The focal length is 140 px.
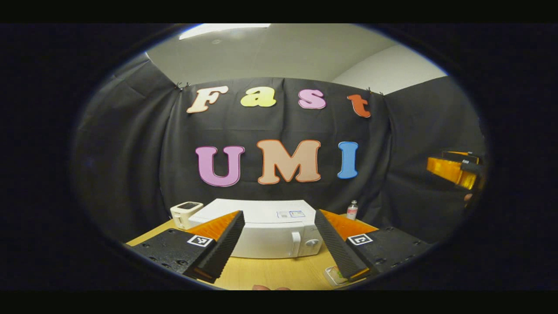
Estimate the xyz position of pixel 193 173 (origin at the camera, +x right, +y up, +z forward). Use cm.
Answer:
(-52.4, -8.0, 72.3)

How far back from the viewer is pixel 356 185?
0.74 meters

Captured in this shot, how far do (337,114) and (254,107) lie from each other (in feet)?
1.65

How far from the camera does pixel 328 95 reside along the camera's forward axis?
0.77 meters

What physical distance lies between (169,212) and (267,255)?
2.520 ft

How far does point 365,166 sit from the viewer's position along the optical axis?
0.74 meters

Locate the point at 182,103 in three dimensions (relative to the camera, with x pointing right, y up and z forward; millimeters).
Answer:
(-669, 457, 700)

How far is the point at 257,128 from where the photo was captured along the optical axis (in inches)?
29.18

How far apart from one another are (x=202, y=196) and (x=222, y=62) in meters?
1.84

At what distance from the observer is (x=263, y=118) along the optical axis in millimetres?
739

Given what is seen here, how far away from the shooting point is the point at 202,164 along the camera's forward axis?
2.381 ft

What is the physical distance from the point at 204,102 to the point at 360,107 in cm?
101.8

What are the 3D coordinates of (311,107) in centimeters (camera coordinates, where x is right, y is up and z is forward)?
(19.0, 37.0, 76.2)

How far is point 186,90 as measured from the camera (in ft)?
2.29

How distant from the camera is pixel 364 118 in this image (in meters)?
0.75

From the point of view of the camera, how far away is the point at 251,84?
726 millimetres

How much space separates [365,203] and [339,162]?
1.175 ft

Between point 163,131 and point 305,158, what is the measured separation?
3.088 ft
